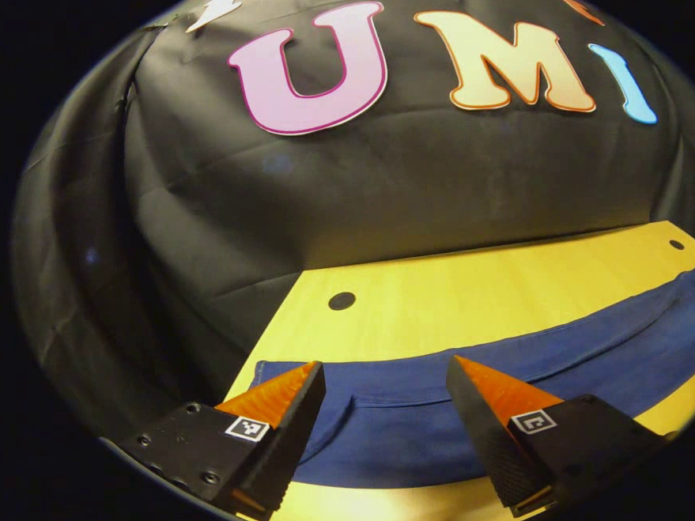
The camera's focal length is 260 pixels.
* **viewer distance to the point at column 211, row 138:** 41.3 cm
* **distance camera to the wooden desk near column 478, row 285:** 39.1 cm
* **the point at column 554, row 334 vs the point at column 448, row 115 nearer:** the point at column 554, row 334
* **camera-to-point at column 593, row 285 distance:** 27.1 cm
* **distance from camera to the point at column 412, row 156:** 39.0 cm
